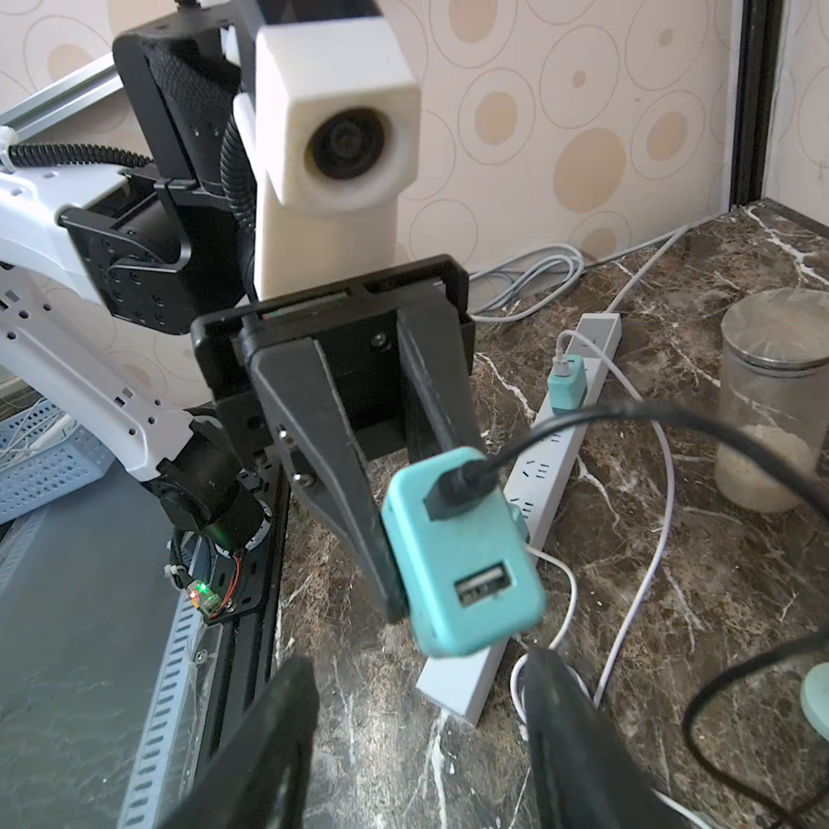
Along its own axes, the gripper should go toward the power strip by 2.5 cm right and 22.8 cm down.
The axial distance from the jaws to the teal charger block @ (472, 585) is 1.3 cm.
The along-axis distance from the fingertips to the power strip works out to 15.7 cm.
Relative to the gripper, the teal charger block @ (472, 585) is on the right.
